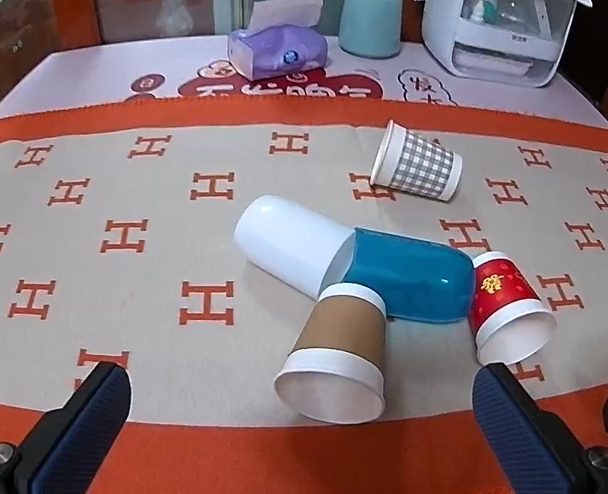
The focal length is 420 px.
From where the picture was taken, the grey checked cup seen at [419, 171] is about 0.410 meters away.
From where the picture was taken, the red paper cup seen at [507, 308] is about 0.283 meters away.
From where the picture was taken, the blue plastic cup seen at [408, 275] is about 0.310 meters away.
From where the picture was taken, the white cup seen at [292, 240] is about 0.330 meters away.
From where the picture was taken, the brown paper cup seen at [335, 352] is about 0.254 meters away.
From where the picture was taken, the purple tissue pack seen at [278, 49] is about 0.590 meters away.
